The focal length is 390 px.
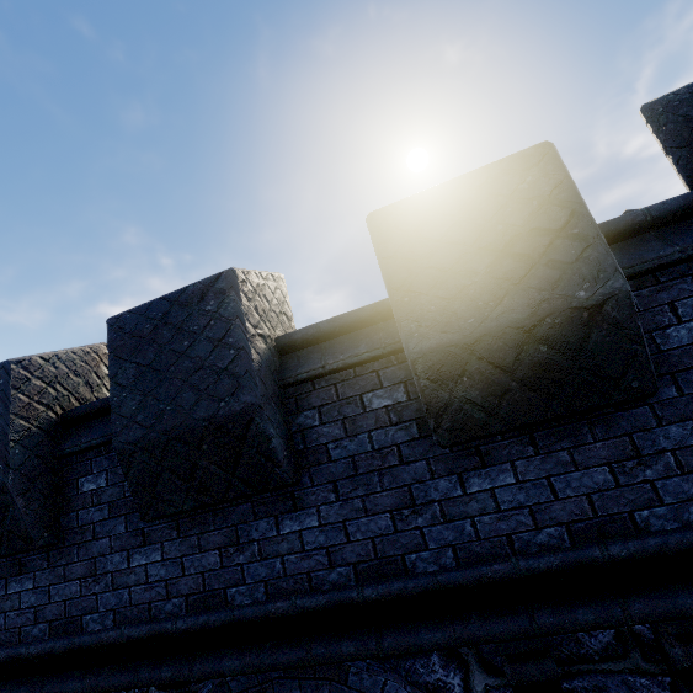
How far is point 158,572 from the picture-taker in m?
3.31

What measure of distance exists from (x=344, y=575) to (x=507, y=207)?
287 cm

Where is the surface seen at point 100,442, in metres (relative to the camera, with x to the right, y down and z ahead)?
(-2.39, 0.93, 3.70)

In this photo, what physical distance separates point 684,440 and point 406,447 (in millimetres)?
1739

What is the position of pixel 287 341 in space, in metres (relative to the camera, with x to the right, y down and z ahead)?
(-0.54, -0.04, 3.52)

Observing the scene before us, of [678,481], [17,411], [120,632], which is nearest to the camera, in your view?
[678,481]

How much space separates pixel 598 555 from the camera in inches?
97.6

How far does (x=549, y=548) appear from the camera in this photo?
261cm

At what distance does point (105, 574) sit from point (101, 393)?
2.08 meters

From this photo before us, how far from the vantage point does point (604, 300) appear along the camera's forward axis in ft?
7.99

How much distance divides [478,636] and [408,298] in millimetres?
2327

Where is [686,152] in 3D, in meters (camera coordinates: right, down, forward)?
(2.64, -1.51, 3.20)

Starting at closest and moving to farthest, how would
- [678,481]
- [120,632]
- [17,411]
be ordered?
[678,481] < [120,632] < [17,411]

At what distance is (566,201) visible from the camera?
8.61 ft

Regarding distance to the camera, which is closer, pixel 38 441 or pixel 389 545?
pixel 389 545

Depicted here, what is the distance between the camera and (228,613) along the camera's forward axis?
9.87 feet

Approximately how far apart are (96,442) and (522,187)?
13.9 ft

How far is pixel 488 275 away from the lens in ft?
8.68

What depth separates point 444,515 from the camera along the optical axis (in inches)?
111

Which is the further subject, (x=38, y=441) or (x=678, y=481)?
(x=38, y=441)

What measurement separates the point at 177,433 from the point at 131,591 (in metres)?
1.60

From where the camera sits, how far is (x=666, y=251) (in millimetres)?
2776

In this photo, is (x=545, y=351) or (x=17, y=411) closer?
(x=545, y=351)
